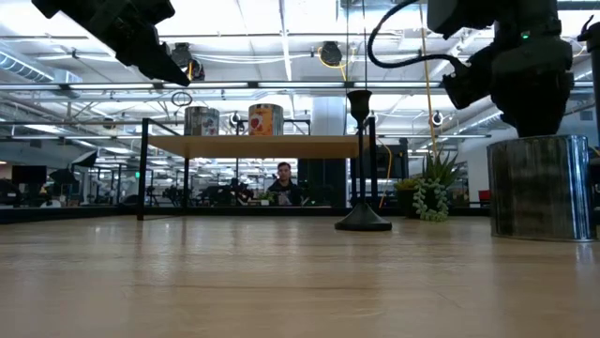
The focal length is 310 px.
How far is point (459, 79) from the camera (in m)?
0.345
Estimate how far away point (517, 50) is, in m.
0.271
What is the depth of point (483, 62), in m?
0.349
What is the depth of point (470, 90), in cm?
36.0
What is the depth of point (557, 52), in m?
0.253
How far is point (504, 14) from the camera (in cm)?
34.0
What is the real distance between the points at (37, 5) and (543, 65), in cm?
58.6
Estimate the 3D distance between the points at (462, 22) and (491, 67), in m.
0.082
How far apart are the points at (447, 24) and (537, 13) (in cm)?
8.7
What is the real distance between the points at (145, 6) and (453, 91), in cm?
41.7
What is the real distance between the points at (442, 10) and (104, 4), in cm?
37.6
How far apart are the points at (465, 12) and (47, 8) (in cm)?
53.2
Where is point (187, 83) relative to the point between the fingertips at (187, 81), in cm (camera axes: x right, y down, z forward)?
-0.4, 0.0, 1.1
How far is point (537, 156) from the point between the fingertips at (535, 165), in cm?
1.7
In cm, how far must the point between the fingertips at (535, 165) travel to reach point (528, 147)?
2.5
